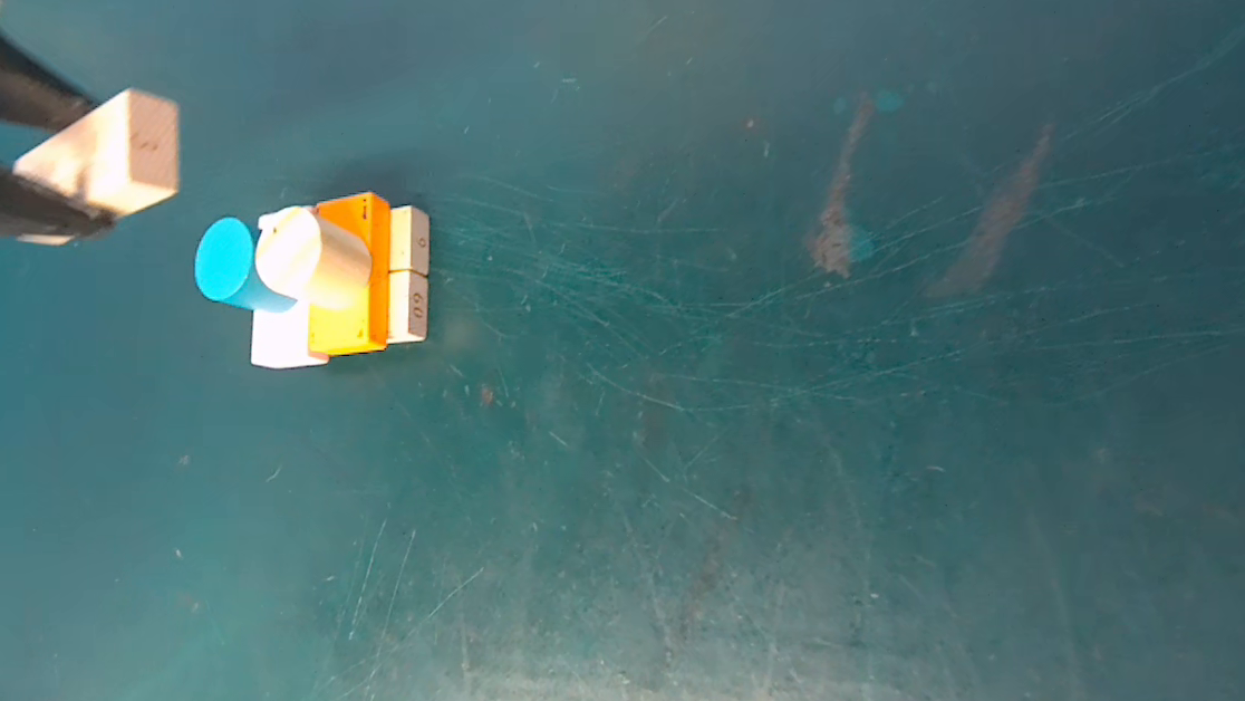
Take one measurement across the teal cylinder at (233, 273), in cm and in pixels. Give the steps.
Actual size ≈ 3.3 cm
Opposite edges: (207, 230), (255, 310)
Size in the image = sqrt((255 - 207)^2 + (310 - 230)^2) = 93 px
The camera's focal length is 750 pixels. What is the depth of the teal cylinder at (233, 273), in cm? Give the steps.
Distance from the camera = focal length * actual size / size in the image = 750 * 3.3 / 93 = 26.6 cm
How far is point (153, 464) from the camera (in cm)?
36.6
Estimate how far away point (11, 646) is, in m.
0.390
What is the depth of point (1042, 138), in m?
0.225
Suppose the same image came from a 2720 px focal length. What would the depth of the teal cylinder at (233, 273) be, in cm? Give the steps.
Distance from the camera = focal length * actual size / size in the image = 2720 * 3.3 / 93 = 96.5 cm
